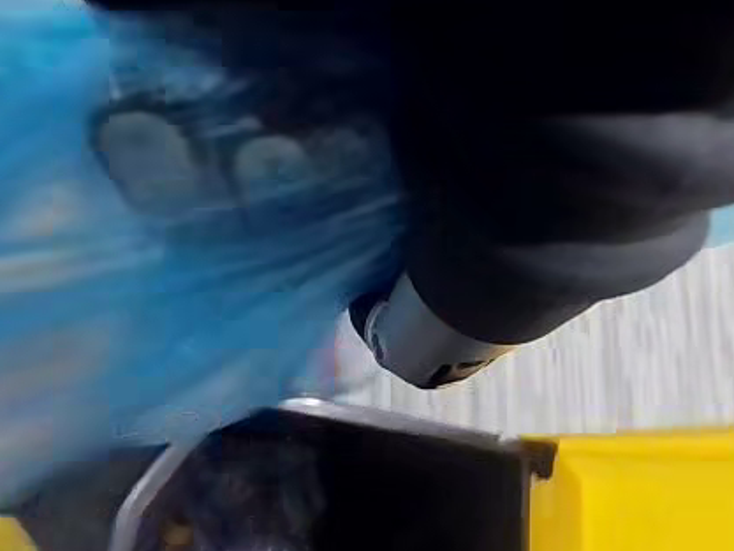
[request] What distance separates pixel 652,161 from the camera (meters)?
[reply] approx. 0.07 meters
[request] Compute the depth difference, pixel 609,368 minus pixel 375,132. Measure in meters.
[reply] approx. 1.18 meters
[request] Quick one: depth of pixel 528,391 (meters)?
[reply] approx. 1.06 meters
